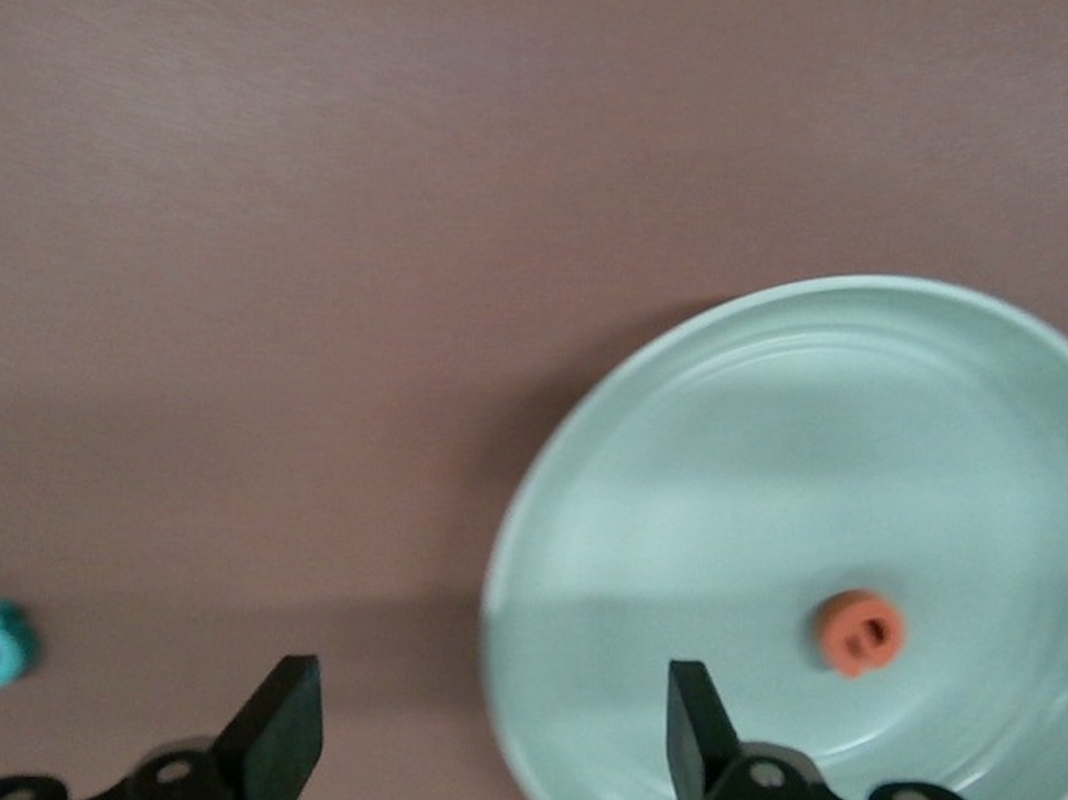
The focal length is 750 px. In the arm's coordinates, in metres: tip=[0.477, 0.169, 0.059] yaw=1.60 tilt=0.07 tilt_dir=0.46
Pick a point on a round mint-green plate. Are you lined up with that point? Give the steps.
Round mint-green plate: pixel (901, 438)
Spot straight below the gripper: (502, 609)
Offset right in the picture ≈ 0.118 m
Offset up in the picture ≈ 0.042 m
Picture right, in the arm's axes = (cos(yaw), sin(yaw)) = (cos(1.60), sin(1.60)) = (-0.029, 1.000)
Picture up, in the arm's axes = (-sin(yaw), cos(yaw)) = (-1.000, -0.029)
Move = offset right × picture right + offset up × picture up = 0.118 × (-0.029, 1.000) + 0.042 × (-1.000, -0.029) = (-0.045, 0.117) m
Target = tip + move = (0.477, 0.169) + (-0.045, 0.117) = (0.432, 0.286) m
Distance to move = √((-0.045)² + 0.117²) = 0.125 m
Lined up (within 0.02 m)? 0.125 ≥ 0.02, so no
